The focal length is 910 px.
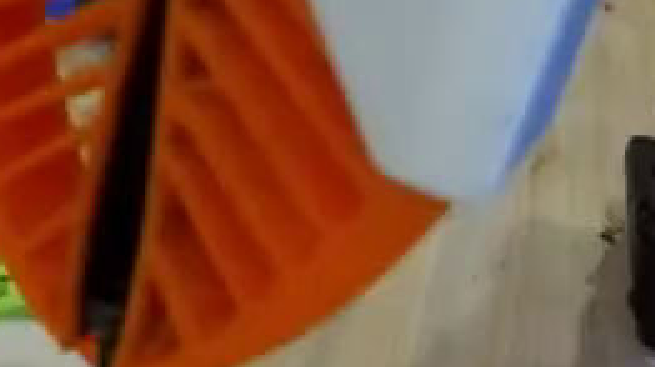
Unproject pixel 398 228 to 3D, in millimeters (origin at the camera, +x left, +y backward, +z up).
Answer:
(-9, -116, -6)

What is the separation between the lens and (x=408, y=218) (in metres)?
0.114

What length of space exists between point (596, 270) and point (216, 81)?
40.3cm

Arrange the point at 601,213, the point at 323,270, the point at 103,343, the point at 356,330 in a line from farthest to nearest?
the point at 601,213 > the point at 356,330 > the point at 103,343 > the point at 323,270

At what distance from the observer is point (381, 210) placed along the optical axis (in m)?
0.114

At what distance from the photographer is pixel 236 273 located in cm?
12.7

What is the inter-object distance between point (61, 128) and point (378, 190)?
0.057 metres

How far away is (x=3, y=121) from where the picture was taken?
0.137 m

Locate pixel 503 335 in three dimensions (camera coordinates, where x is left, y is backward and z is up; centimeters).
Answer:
(-8.1, -43.3, -7.1)

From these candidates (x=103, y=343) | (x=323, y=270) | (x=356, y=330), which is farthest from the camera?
(x=356, y=330)

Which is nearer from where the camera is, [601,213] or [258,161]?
[258,161]

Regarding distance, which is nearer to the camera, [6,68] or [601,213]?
[6,68]

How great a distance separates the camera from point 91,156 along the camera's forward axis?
13.5 centimetres

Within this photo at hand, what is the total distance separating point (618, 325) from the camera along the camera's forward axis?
0.454 meters

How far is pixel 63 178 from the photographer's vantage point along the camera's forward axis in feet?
0.470

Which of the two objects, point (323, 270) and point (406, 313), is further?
point (406, 313)

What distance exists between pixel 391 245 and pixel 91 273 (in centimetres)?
5.3

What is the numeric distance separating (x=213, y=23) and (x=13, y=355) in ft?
0.273

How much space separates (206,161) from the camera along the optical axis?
5.02 inches

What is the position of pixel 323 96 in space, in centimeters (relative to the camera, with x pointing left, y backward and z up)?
(0.1, -11.3, 1.1)

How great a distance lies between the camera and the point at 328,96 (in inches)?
4.45

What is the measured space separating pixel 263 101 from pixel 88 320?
0.052 meters
